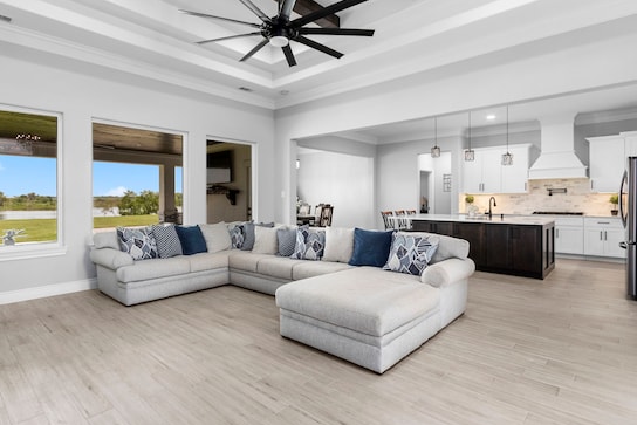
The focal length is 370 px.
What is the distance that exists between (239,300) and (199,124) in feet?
10.6

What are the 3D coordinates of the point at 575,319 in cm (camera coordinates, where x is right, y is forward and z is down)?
(258, 386, 107)

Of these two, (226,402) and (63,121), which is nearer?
(226,402)

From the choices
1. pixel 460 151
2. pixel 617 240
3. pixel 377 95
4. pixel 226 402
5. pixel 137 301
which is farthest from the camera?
pixel 460 151

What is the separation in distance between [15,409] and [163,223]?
394 cm

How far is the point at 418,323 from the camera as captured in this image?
301cm

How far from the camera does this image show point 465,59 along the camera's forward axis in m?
4.39

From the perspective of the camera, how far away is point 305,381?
2.49 meters

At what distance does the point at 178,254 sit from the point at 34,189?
1.99 metres

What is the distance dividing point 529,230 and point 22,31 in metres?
7.05

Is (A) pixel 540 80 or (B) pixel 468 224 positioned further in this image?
(B) pixel 468 224

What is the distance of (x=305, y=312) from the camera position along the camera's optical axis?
2.96m

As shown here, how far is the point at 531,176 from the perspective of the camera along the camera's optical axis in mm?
7933

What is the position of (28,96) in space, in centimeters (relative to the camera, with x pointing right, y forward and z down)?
(-353, 422, -141)

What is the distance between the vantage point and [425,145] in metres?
9.68

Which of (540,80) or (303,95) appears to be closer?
(540,80)

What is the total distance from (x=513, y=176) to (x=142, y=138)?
303 inches

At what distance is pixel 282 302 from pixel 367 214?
7.62 meters

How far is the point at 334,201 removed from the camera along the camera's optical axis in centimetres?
1136

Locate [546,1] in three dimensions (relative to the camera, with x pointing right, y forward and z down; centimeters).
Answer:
(211, 347, -197)

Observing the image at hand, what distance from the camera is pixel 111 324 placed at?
11.4 ft

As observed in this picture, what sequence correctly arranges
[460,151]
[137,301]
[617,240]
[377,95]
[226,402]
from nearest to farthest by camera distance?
[226,402]
[137,301]
[377,95]
[617,240]
[460,151]

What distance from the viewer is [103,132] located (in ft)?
16.8
